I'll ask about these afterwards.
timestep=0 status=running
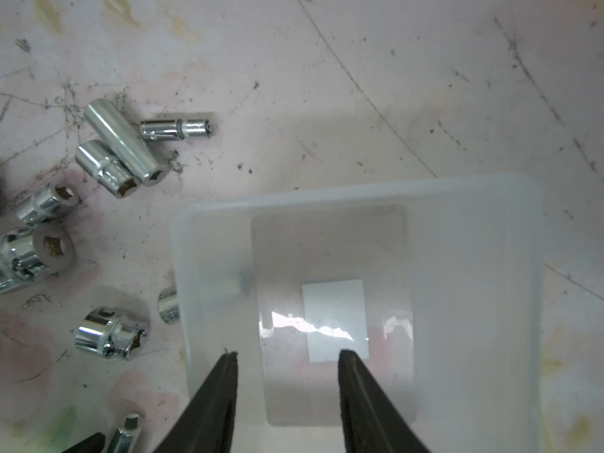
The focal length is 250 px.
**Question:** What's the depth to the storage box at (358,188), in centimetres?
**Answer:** 14.7 centimetres.

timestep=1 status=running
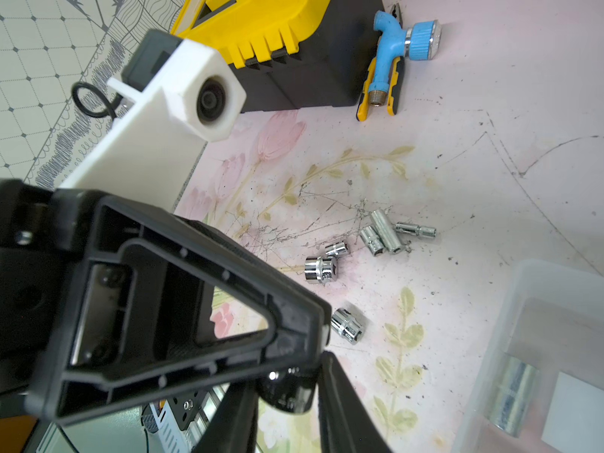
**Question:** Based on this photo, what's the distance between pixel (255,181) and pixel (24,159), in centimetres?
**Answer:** 42.7 centimetres.

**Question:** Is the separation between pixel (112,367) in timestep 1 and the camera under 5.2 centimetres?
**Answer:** No.

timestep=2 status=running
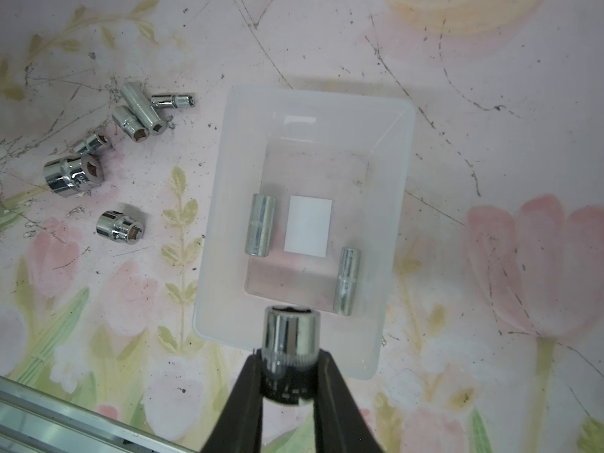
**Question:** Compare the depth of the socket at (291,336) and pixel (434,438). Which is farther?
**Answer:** Pixel (434,438).

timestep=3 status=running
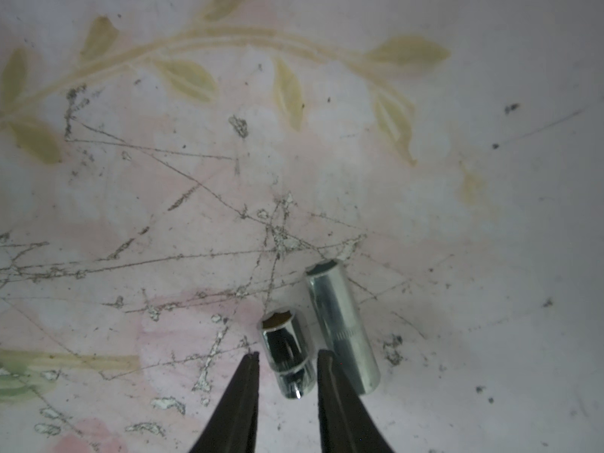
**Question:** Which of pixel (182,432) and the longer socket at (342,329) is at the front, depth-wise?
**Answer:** The longer socket at (342,329).

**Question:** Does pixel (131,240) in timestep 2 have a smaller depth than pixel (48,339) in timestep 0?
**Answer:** No.

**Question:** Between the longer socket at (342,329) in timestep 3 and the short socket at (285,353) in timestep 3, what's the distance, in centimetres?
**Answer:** 2.4 centimetres.

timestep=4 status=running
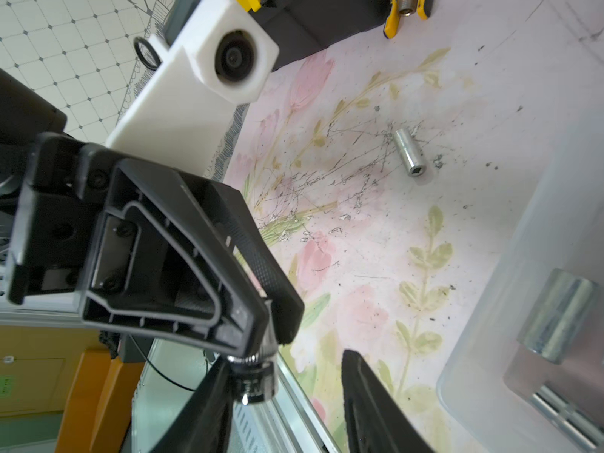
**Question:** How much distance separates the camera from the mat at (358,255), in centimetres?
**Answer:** 28.5 centimetres.

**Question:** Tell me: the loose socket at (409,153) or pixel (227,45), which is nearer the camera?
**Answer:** Pixel (227,45).

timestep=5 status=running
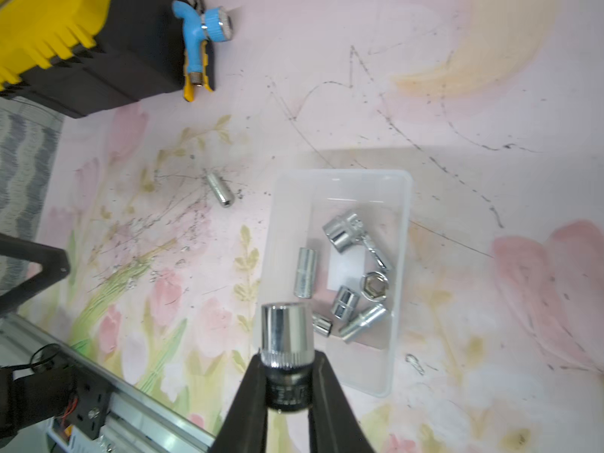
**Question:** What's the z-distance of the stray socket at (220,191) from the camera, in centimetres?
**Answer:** 32.4 centimetres.

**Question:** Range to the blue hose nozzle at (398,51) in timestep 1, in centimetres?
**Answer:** 32.7 centimetres.

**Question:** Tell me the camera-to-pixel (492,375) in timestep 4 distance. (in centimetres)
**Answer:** 18.2 centimetres.

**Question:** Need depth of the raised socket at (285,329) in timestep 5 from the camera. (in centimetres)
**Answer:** 7.8 centimetres.

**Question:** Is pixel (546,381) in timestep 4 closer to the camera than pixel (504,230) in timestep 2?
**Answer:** Yes.

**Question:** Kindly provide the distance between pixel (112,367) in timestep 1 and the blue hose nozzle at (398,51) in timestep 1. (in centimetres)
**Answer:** 39.7 centimetres.

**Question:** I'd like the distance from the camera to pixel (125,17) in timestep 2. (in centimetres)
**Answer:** 23.6 centimetres.

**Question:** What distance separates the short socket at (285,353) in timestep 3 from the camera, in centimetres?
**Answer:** 10.0 centimetres.

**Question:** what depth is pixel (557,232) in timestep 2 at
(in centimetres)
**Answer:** 20.4 centimetres.

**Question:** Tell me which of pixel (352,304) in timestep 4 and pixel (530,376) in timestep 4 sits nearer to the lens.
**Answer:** Pixel (530,376) in timestep 4.

